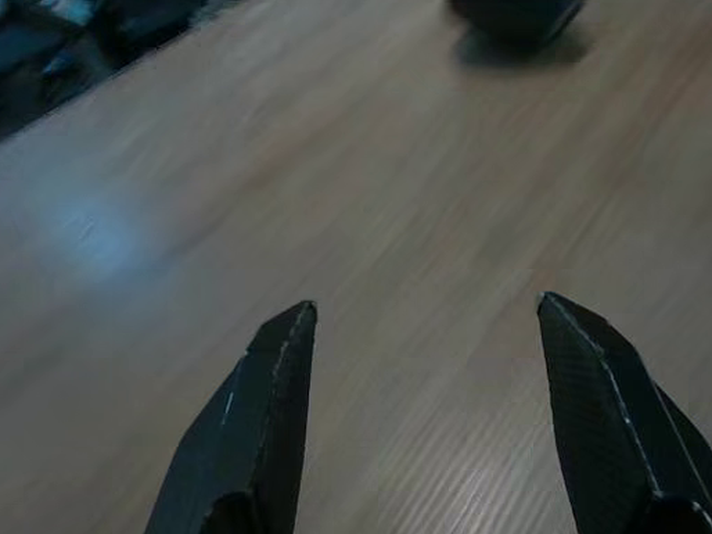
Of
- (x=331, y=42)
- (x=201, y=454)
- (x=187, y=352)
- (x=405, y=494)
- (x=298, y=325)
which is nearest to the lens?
(x=201, y=454)

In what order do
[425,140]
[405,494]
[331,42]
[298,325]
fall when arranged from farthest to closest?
[331,42], [425,140], [405,494], [298,325]

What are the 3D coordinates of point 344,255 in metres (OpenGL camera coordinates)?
(-0.006, 0.006, -0.289)

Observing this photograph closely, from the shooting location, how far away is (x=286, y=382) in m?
0.085

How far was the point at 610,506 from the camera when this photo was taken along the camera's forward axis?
73mm

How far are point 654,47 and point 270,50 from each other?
298 millimetres

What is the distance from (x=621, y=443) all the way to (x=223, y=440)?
50 millimetres

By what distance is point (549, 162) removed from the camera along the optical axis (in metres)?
0.305

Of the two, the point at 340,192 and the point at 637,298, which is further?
the point at 340,192

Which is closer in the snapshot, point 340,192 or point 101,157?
point 340,192

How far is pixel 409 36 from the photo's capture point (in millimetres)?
438

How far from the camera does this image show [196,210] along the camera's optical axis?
34.3 centimetres

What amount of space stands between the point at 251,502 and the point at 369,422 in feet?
0.531

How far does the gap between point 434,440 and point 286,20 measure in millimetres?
428

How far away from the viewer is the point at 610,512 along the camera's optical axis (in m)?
0.073

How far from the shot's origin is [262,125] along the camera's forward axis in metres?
0.396

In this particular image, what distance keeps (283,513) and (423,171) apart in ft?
0.864

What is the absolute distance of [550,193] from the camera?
0.289 m

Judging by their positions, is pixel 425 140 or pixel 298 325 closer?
pixel 298 325

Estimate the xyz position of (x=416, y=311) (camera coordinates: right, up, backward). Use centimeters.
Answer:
(2.8, -2.0, -25.5)

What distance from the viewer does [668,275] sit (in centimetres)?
23.9

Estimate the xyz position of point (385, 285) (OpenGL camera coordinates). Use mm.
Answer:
(15, -9, -270)

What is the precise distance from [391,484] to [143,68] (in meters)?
0.433
